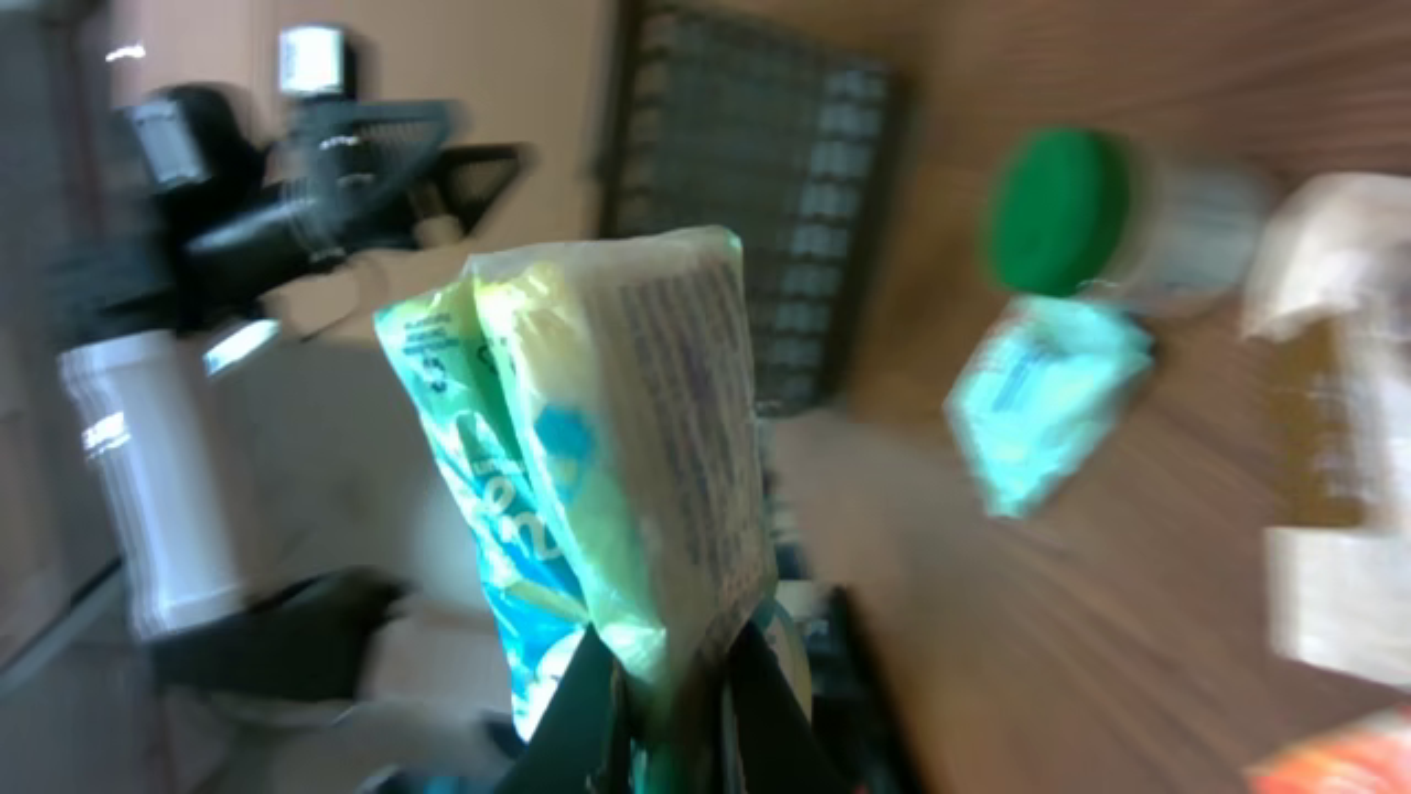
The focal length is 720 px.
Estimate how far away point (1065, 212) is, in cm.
26.1
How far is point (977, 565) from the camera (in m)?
0.433
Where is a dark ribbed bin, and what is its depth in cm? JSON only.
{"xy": [752, 113], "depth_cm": 60.0}
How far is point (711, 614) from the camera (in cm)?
7.8
